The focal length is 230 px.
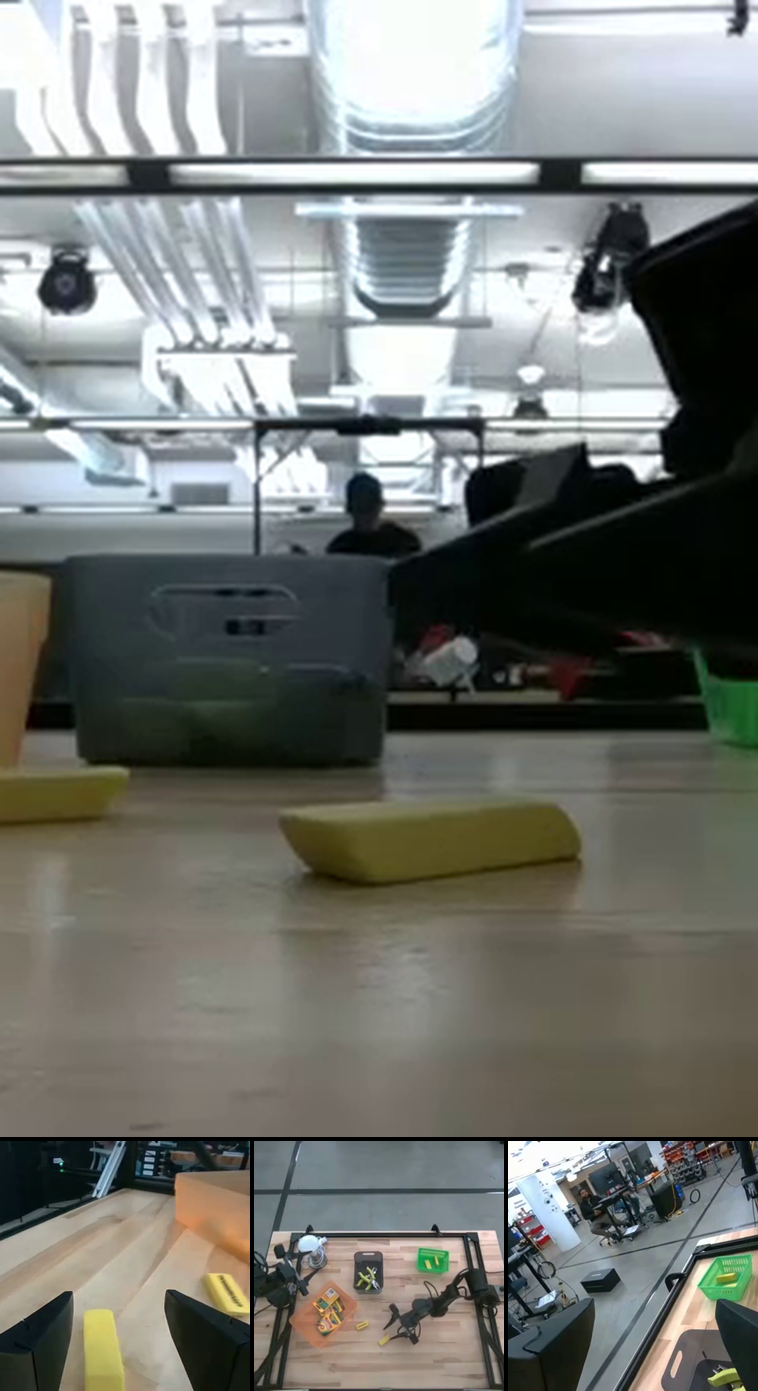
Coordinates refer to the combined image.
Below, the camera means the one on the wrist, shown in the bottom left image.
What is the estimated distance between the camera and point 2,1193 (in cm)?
218.6

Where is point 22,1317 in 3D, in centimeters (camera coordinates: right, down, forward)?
(-7.7, 3.9, 16.2)

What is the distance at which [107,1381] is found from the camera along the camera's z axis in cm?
11.9

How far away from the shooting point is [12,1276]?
0.20 meters

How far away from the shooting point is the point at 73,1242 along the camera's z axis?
0.28m

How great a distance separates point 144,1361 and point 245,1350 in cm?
9.2

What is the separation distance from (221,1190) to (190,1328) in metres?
0.23

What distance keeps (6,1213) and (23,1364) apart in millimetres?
2640

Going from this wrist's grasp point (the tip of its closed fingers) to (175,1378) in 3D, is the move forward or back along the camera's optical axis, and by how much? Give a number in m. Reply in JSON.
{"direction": "forward", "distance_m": 0.024}

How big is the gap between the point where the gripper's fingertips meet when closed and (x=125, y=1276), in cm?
11.0

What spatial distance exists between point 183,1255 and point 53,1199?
295.9 cm

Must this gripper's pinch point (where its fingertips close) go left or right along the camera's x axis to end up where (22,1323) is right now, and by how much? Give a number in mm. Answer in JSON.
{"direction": "left", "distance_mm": 32}

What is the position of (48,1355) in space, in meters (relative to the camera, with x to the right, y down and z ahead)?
(-0.024, 0.027, 0.068)

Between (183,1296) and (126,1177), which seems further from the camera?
(126,1177)

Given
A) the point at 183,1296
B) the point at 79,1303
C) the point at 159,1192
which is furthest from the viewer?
the point at 159,1192

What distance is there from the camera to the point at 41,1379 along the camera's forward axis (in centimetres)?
6.4

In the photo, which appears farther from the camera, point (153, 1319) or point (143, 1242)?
point (143, 1242)

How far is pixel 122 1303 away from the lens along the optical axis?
0.609ft

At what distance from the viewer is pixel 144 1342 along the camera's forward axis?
0.504 ft

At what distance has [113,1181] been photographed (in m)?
0.53

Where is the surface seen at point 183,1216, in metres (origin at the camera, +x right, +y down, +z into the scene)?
(0.085, -0.072, 0.343)

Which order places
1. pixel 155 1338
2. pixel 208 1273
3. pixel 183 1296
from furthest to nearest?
pixel 208 1273
pixel 155 1338
pixel 183 1296

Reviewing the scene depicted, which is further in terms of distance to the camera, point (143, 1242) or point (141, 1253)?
point (143, 1242)

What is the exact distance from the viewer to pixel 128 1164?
507 mm

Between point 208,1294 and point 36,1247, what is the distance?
0.19 m

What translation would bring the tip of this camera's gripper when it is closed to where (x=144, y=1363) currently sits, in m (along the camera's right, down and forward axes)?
(0.012, 0.042, 0.030)

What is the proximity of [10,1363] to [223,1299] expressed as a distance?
0.564ft
